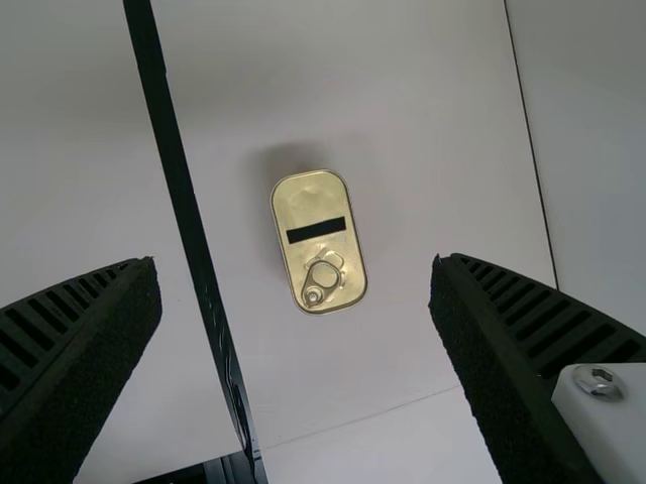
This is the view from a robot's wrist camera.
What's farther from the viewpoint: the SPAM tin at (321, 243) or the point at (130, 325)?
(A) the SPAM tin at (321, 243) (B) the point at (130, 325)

A

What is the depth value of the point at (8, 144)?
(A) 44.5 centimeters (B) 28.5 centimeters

B

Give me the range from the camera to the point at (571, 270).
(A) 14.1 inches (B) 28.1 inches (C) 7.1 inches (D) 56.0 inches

A

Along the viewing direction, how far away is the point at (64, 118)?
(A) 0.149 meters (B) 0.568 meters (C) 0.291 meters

C

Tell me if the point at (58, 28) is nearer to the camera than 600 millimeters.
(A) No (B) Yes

B

